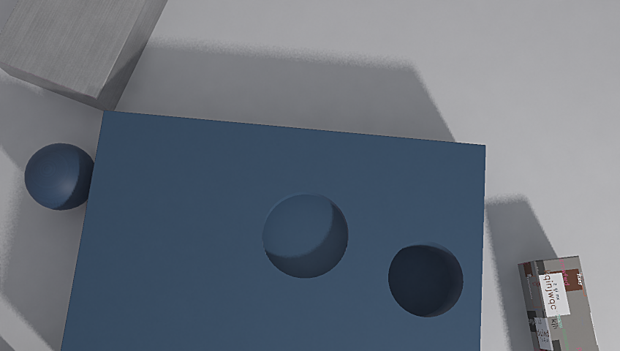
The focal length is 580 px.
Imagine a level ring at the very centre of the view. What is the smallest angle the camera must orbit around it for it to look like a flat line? 77°
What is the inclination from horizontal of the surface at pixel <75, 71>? 0°
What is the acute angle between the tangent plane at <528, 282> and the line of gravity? 0°
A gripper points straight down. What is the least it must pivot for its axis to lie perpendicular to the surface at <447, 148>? 0°
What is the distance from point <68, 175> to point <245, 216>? 0.103 m
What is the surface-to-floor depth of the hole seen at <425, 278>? 0.030 m
